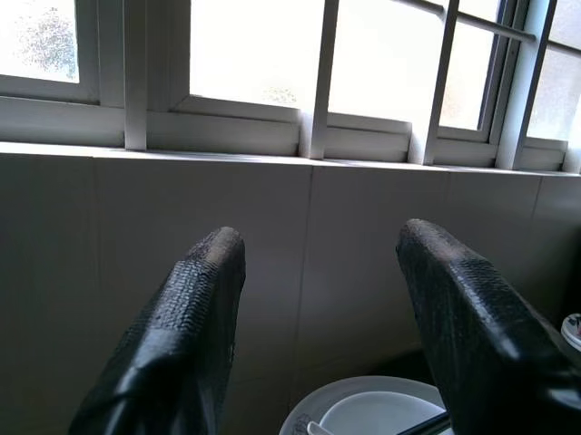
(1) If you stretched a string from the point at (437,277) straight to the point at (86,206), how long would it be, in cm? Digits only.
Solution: 27.3
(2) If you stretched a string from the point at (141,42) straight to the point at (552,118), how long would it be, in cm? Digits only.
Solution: 70.7
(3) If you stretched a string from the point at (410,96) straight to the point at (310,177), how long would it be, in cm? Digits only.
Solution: 25.4
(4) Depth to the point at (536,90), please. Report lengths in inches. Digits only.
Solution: 22.9
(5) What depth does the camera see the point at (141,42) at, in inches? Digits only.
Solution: 12.6
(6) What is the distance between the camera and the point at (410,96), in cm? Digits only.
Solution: 51.8
